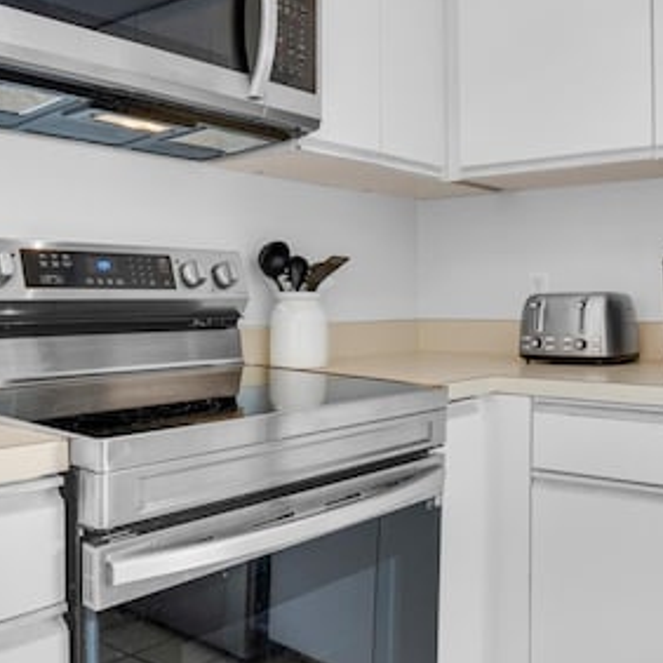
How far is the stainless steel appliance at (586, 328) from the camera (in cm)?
215.4
